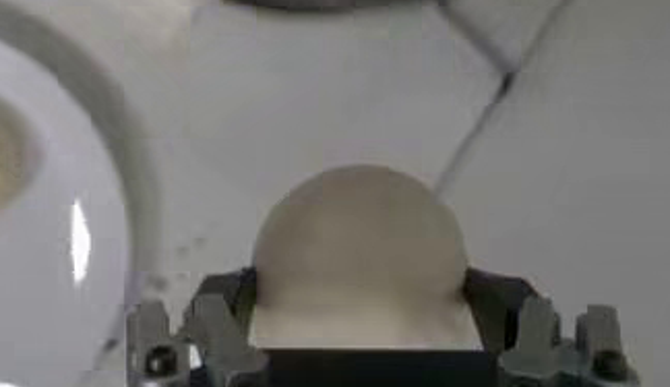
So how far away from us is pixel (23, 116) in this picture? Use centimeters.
46.6 cm
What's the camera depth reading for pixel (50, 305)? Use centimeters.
50.9 cm
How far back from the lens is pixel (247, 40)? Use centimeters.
52.1 cm
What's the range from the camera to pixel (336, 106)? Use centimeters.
56.2 cm
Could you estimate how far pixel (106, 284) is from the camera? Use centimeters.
52.6 cm
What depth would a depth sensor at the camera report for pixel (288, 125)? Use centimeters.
55.1 cm
